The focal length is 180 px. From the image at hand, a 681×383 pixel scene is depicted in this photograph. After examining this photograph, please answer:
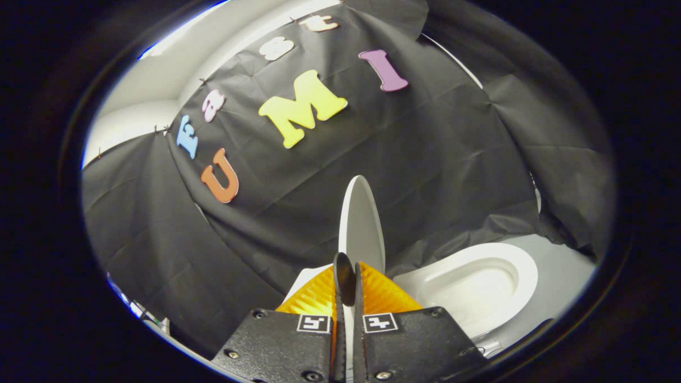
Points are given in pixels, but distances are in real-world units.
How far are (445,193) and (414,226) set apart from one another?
0.292 meters

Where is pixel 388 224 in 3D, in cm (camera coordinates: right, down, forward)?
(27.4, 22.1, 100.5)

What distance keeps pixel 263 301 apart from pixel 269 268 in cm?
36.7

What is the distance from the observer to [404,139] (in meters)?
0.830

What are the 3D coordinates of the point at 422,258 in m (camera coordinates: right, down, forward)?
(0.551, 0.520, 1.050)

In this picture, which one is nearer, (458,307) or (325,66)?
(458,307)

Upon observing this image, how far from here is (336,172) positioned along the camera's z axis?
3.020 feet

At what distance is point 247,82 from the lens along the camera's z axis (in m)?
0.801

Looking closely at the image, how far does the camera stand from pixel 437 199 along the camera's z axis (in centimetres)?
91.3

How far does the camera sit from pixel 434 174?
2.849ft

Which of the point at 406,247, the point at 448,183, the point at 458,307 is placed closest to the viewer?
the point at 458,307

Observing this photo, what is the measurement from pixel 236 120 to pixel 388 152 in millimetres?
925

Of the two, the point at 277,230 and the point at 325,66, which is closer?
the point at 325,66

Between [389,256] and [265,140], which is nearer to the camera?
[265,140]

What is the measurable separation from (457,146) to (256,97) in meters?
1.174

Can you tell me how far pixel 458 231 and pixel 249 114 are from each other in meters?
1.541

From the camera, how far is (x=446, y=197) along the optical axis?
0.901 m

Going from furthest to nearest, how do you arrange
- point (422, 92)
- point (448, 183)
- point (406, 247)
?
point (406, 247) → point (448, 183) → point (422, 92)

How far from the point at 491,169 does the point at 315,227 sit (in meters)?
1.109

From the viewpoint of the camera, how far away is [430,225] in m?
0.978

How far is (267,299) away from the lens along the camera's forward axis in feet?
3.654

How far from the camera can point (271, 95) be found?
0.818 meters

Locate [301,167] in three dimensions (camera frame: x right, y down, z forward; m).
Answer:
(-0.208, -0.147, 0.932)
